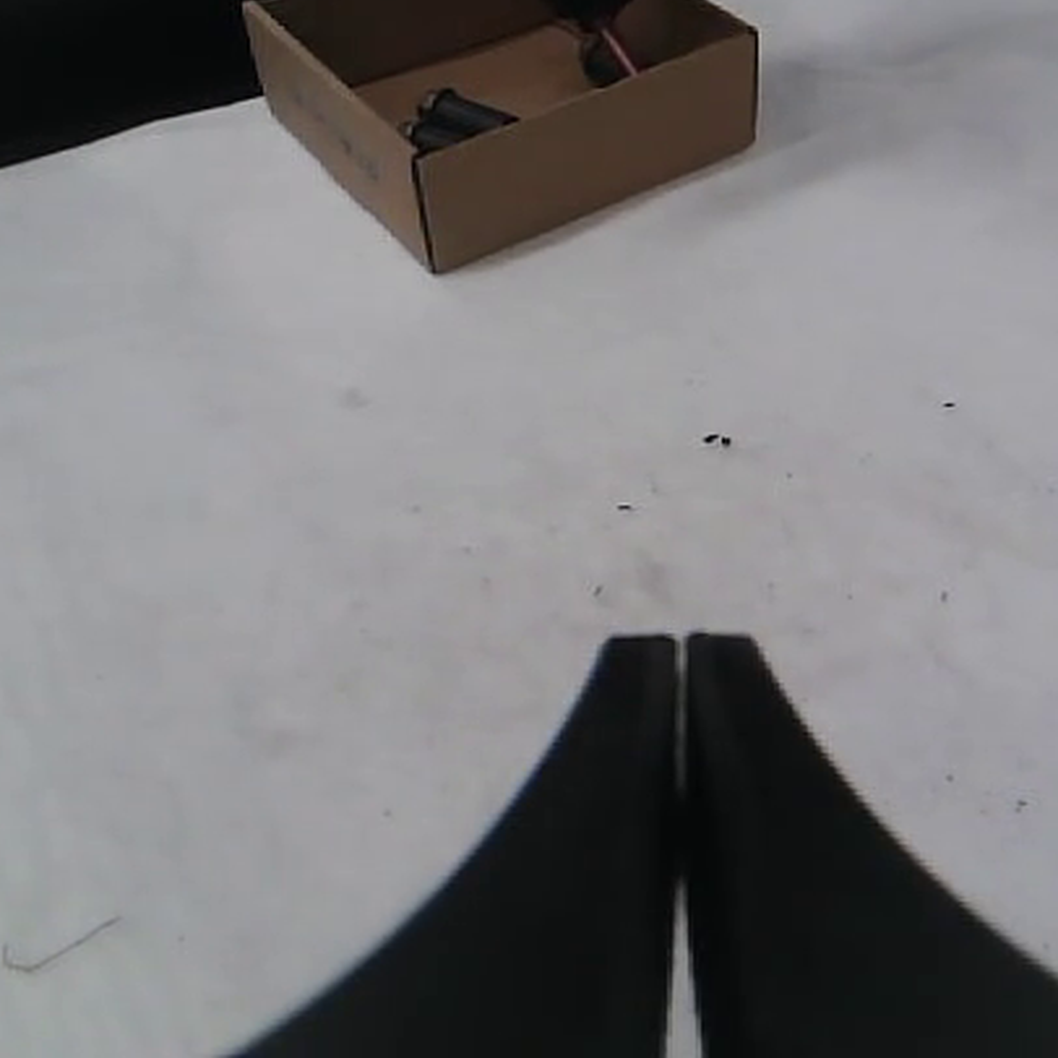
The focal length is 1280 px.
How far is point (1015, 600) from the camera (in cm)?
33.7
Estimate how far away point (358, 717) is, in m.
0.316
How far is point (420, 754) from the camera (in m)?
0.307
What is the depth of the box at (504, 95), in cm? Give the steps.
Physical span ≈ 17.8 cm
Edges: (308, 148), (751, 29)
Span in the image = sqrt((751 - 308)^2 + (148 - 29)^2) = 459 px
Depth = focal length * physical span / span in the image = 1280 * 17.8 / 459 = 49.6 cm
